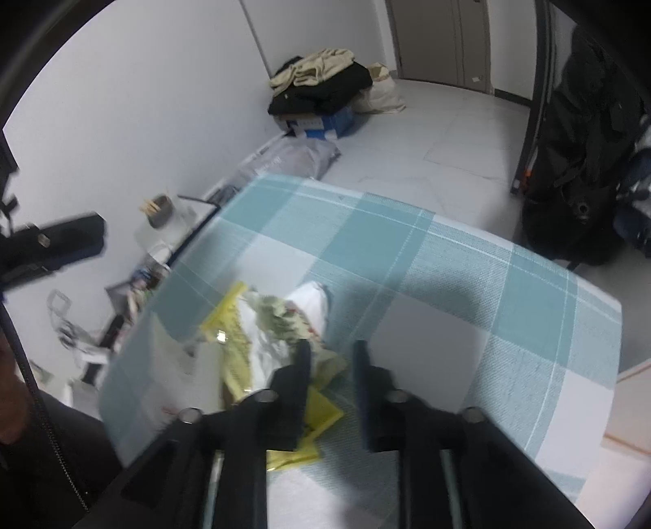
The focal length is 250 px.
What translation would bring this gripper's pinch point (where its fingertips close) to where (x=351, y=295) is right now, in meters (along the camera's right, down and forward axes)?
(0.013, -0.027, 0.049)

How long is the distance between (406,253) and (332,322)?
0.076 meters

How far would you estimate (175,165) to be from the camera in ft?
2.557

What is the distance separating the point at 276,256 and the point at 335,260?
5.3 cm

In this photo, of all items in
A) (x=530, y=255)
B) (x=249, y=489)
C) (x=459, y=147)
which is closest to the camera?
(x=249, y=489)

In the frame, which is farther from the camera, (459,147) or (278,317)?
(459,147)

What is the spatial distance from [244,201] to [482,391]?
292 mm

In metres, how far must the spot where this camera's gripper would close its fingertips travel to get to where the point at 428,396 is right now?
0.065

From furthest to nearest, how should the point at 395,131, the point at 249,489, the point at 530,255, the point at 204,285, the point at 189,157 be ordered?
the point at 395,131
the point at 189,157
the point at 204,285
the point at 530,255
the point at 249,489

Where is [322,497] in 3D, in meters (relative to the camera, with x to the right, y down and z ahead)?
(-0.006, 0.131, 0.111)

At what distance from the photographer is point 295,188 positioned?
0.256 m

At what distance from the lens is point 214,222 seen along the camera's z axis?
0.863 ft

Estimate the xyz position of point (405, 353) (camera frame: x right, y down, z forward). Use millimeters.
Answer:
(46, 45, 148)

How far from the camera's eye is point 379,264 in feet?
0.607

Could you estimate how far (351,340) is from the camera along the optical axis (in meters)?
0.161

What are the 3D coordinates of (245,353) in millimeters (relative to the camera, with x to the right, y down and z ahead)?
(-57, 48, 155)

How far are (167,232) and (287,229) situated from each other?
712 millimetres

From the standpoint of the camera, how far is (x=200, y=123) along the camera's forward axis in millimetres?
770

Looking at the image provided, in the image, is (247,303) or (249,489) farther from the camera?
(247,303)

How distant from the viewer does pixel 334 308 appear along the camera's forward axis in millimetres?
176

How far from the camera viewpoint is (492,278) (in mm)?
156

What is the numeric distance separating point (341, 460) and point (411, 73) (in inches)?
99.49

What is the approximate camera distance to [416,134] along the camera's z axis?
102.7 cm

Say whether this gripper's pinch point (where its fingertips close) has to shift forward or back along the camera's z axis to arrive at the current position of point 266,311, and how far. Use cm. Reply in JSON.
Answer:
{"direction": "forward", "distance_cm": 2.9}

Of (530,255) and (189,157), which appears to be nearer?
(530,255)

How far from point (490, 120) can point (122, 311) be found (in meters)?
2.052

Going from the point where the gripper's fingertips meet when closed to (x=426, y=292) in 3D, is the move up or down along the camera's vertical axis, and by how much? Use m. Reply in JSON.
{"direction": "up", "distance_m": 0.029}
